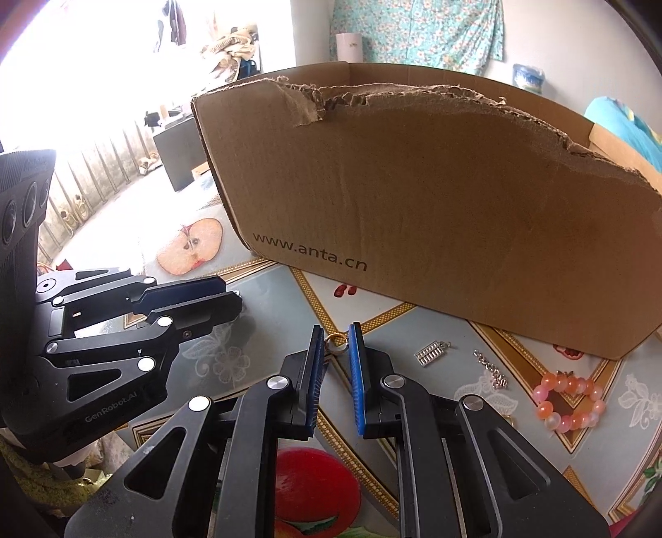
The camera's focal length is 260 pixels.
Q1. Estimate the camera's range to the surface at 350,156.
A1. It's about 8 centimetres away.

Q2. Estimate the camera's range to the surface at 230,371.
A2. It's about 12 centimetres away.

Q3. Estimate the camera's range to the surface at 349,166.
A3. It's about 9 centimetres away.

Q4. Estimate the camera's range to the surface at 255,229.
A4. It's about 15 centimetres away.

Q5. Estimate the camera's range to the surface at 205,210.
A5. It's about 21 centimetres away.

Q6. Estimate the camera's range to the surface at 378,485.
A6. It's about 8 centimetres away.

